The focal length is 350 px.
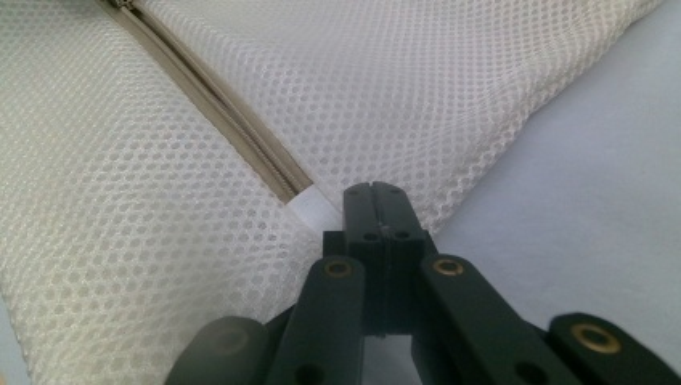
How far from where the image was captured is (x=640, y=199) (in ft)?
0.400

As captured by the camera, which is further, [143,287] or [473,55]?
[473,55]

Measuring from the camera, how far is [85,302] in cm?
8.6

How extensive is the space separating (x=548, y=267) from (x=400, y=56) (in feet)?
0.329

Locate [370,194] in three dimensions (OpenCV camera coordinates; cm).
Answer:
(0.8, 0.1, 9.3)

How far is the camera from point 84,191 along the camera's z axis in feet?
0.337

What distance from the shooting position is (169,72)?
14.5cm

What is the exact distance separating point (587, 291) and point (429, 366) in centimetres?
7.2

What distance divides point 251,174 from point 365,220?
0.043m

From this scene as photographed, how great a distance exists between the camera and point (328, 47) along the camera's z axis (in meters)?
0.156

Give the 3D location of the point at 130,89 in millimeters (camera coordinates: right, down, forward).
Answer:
(-82, -41, 136)

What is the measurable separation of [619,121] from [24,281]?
8.15 inches

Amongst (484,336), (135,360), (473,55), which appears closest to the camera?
(484,336)

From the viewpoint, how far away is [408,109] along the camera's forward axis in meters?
0.126

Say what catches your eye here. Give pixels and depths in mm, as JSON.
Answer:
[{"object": "zipper", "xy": [217, 105], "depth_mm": 130}]

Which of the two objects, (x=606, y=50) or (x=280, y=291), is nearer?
(x=280, y=291)

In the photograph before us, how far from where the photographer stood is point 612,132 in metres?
0.137

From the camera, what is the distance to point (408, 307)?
74 mm
